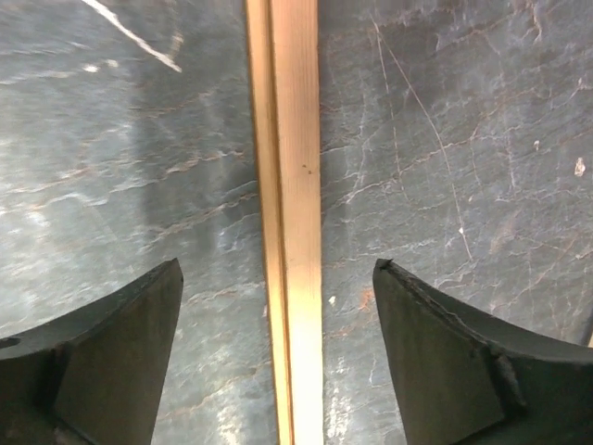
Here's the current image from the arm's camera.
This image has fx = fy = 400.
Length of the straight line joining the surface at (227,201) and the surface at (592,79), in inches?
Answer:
7.0 inches
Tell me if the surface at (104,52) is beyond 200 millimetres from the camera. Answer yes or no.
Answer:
no
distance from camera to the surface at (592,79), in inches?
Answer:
7.5 inches
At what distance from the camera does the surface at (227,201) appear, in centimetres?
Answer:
15.9 centimetres
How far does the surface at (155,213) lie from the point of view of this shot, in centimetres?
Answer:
15.2 centimetres
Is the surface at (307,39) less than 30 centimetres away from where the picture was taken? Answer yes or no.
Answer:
yes
